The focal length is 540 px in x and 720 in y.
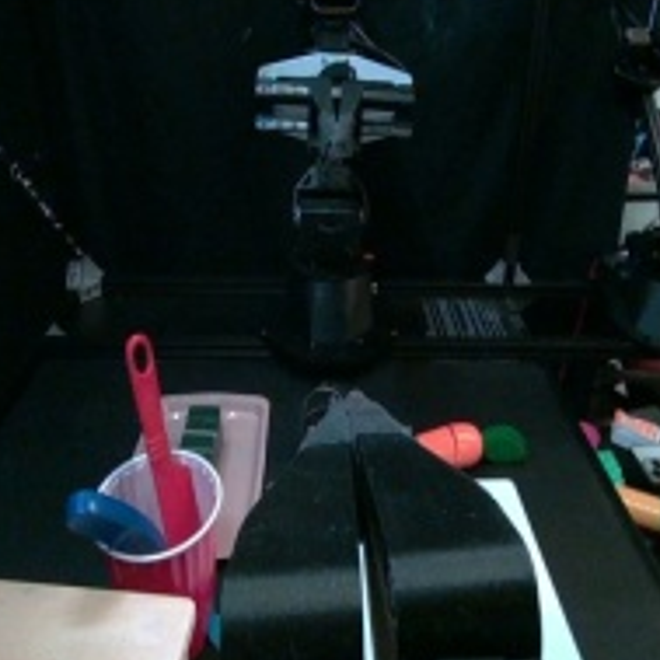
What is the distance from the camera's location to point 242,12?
863 millimetres

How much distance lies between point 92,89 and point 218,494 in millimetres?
697

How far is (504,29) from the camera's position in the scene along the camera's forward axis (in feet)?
2.91

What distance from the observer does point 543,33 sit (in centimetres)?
87.8

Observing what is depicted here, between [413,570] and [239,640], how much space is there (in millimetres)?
26

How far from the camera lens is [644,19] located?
2.896ft

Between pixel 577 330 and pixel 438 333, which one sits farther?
pixel 577 330

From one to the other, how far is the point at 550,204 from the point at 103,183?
802 mm

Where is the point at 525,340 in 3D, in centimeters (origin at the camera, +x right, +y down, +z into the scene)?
(30.3, 1.3, 82.8)

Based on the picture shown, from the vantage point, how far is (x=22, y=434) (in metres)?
0.69

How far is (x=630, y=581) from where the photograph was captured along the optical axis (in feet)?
1.58

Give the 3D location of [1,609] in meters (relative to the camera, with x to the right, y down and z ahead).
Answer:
(-0.201, 0.129, 0.329)

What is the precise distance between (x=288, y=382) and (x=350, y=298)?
0.422 ft

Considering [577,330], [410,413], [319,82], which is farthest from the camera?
[577,330]

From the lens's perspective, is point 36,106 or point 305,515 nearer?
point 305,515

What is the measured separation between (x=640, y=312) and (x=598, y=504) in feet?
1.22

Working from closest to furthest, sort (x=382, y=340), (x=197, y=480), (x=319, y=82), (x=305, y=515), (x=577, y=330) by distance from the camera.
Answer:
1. (x=305, y=515)
2. (x=197, y=480)
3. (x=319, y=82)
4. (x=382, y=340)
5. (x=577, y=330)

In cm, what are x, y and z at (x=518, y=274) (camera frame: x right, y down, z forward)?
(36.3, -8.0, 102.8)

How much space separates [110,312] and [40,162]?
0.705 ft

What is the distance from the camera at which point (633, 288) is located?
85.0cm

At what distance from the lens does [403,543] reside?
8.4 cm

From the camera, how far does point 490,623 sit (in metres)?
0.07

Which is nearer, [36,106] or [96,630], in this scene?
[96,630]
